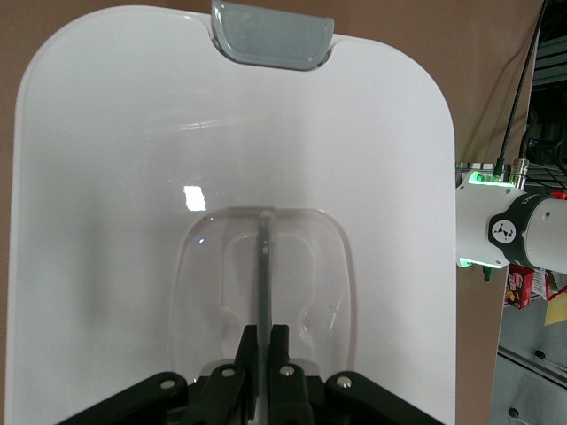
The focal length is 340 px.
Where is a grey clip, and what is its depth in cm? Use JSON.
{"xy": [254, 35], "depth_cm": 18.0}
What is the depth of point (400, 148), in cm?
20.7
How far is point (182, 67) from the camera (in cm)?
17.7
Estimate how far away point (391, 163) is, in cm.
20.9
